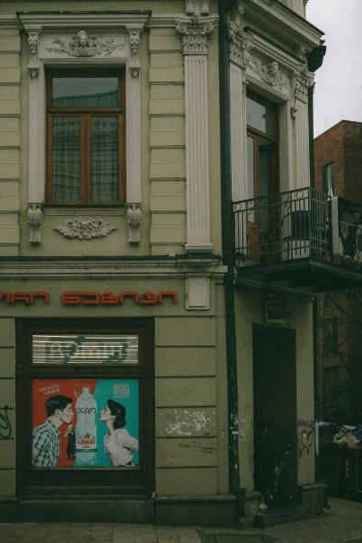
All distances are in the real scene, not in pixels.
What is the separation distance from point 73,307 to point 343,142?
89.6 feet

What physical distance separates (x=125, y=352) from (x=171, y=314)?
92cm

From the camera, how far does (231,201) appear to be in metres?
14.7

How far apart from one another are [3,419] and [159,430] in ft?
7.73

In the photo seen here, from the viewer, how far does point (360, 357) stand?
36.0 metres

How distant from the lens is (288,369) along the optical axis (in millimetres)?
16332

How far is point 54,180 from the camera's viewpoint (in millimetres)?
14776

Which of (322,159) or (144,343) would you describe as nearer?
(144,343)

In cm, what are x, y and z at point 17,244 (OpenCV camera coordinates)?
(-253, -42, 1430)

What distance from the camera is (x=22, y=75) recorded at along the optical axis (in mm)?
14681

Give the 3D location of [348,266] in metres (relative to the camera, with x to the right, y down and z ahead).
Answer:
(2.74, -0.08, 15.21)

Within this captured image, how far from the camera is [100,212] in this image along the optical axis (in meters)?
14.5

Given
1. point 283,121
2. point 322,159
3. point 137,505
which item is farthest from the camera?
point 322,159

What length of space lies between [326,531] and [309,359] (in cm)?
335

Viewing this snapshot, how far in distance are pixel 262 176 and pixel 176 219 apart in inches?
113

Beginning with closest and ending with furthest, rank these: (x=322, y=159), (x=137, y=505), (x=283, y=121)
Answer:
(x=137, y=505)
(x=283, y=121)
(x=322, y=159)

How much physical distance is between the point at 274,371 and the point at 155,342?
10.6 feet

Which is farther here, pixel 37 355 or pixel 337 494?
pixel 337 494

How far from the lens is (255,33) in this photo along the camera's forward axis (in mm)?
15724

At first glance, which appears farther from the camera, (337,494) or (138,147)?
(337,494)

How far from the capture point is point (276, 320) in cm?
1551

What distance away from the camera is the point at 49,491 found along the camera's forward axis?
46.0ft

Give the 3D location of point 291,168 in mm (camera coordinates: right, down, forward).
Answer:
(1990, -1861, 16623)
